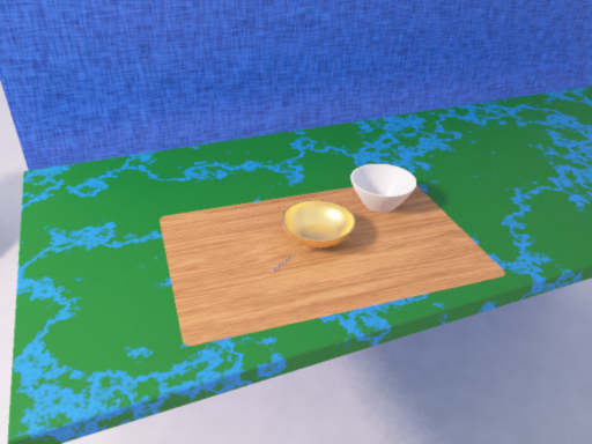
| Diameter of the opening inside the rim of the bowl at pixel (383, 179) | 104 millimeters |
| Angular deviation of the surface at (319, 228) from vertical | 89 degrees |
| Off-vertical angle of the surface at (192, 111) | 0 degrees |
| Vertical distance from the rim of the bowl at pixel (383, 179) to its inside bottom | 45 millimeters |
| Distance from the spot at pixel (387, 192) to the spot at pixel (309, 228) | 178 millimeters |
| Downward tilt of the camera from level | 34 degrees |
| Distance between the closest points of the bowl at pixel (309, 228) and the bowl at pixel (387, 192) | 41 millimeters |
